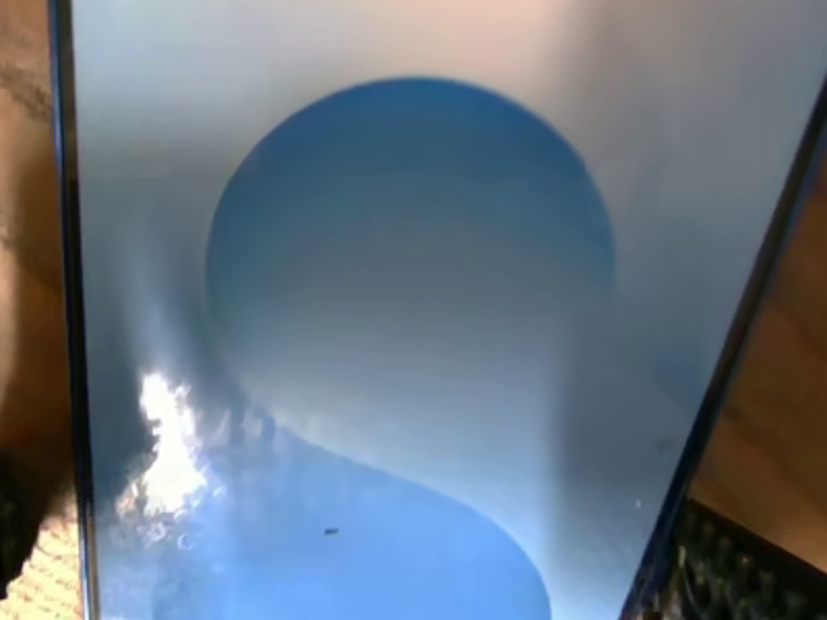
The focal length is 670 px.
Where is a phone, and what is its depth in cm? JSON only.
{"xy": [443, 133], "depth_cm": 6.9}
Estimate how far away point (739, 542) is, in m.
0.077
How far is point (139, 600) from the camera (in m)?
0.098
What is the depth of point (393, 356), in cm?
7.9
